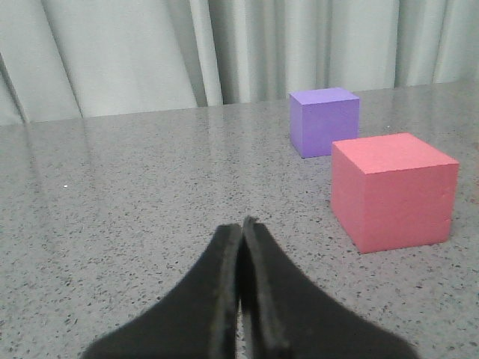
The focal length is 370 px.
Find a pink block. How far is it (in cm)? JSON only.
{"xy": [394, 182], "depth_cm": 22.5}
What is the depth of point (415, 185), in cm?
22.7
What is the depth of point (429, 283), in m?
0.215
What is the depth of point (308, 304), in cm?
7.1
